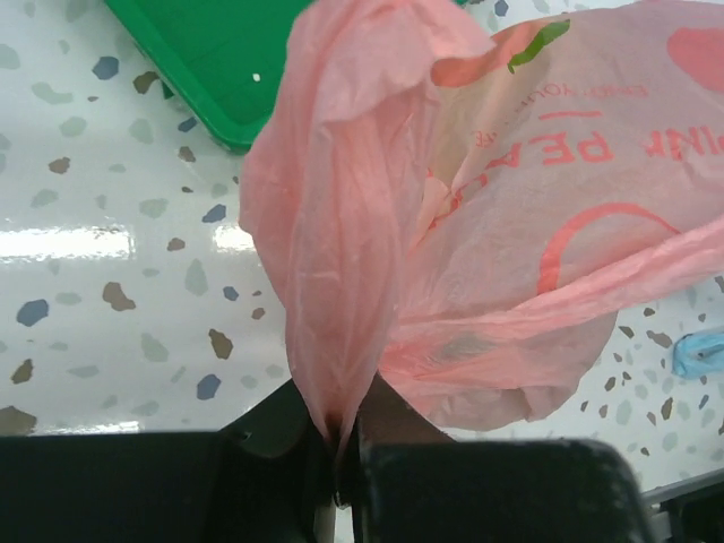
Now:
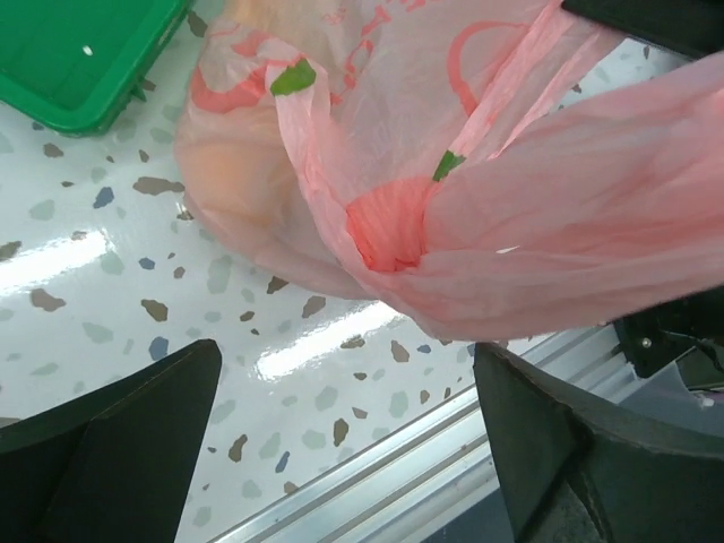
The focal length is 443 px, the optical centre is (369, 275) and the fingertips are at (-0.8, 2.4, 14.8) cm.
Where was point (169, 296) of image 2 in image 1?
[239, 335]
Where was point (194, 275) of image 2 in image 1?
[271, 321]
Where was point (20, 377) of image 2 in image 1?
[56, 370]
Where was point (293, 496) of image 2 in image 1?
out of view
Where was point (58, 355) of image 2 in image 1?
[103, 360]
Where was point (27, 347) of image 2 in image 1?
[77, 341]
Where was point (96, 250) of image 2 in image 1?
[186, 263]
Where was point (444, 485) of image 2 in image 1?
out of view
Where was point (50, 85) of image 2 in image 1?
[216, 92]
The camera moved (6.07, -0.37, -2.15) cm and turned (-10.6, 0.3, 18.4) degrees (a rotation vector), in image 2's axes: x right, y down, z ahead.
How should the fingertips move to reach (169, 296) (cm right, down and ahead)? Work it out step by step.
Match in image 1: (239, 335)
Lens distortion: small
With the camera's turn undone = (239, 335) rotated by (10.6, -0.3, -18.4) degrees = (251, 292)
Disparity in x = 251 - 169 = 82 px
Pixels from centre = 251 - 369 = -118 px
Depth = (focal length × move right - pixels from centre × move ahead) / disparity = (443 × 6.07 - (-118) × (-2.15)) / 82 = (2689.01 - 253.7) / 82 = 2435.31 / 82 = 29.7 cm
Right of the camera ≈ -13.6 cm
Down from the camera ≈ 1.5 cm
From the fingertips = (right, down, depth) - fingertips = (-13.6, 1.5, 29.7) - (-0.8, 2.4, 14.8) = (-12.8, -0.9, 14.9) cm
Is that point where the fingertips would close? no
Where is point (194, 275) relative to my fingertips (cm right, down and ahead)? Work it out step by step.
Match in image 1: (271, 321)
Lens distortion: small
With the camera's turn undone = (271, 321) rotated by (10.6, -0.3, -18.4) degrees = (276, 269)
Disparity in x = 276 - 194 = 82 px
Pixels from centre = 276 - 369 = -93 px
Depth = (focal length × move right - pixels from centre × move ahead) / disparity = (443 × 6.07 - (-93) × (-2.15)) / 82 = (2689.01 - 199.95) / 82 = 2489.06 / 82 = 30.4 cm
Right of the camera = (x - centre x) × depth / focal length = (194 - 369) × 30.4 / 443 = -12.0 cm
Down from the camera = (y - centre y) × depth / focal length = (275 - 275) × 30.4 / 443 = 0.0 cm
From the fingertips = (right, down, depth) - fingertips = (-12.0, 0.0, 30.4) - (-0.8, 2.4, 14.8) = (-11.2, -2.4, 15.6) cm
Is that point where the fingertips would close? no
